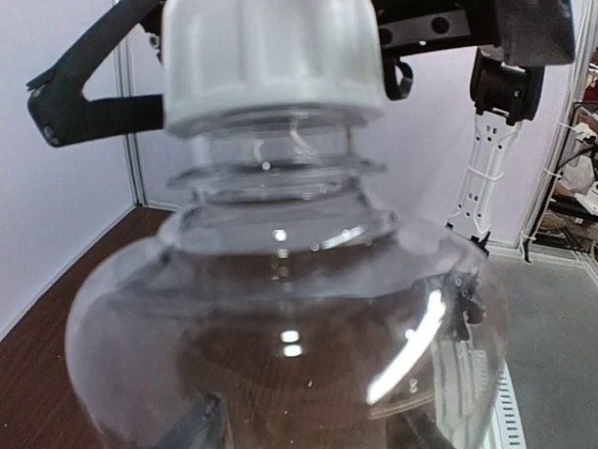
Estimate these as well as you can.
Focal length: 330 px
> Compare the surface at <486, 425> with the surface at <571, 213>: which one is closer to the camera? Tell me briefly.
The surface at <486, 425>, it seems.
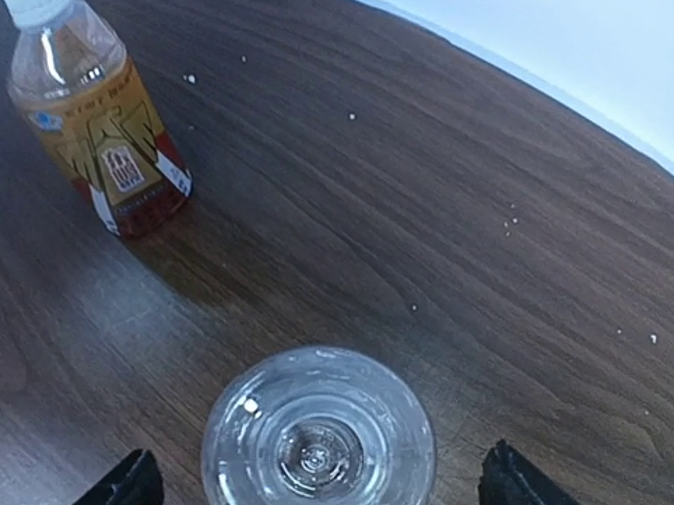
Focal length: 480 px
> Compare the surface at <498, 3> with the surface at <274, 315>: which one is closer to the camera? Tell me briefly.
The surface at <274, 315>, it seems.
